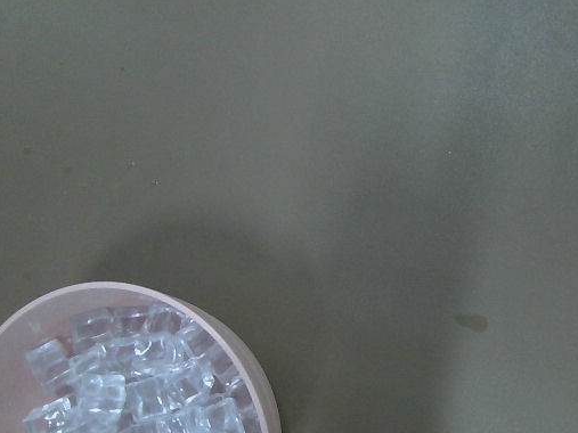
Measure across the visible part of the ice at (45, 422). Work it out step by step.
Actual size ≈ 3.1 cm
Opposite edges: (27, 430), (70, 411)
Apparent size = √((70 - 27)² + (430 - 411)²) = 47 px
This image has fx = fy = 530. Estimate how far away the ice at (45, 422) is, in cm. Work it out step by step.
Distance = focal length × actual size / apparent size = 530 × 3.1 / 47 = 35.0 cm
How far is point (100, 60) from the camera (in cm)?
41.1
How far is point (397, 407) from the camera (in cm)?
36.2
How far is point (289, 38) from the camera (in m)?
0.383
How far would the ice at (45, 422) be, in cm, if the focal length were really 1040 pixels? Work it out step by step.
Distance = focal length × actual size / apparent size = 1040 × 3.1 / 47 = 68.6 cm
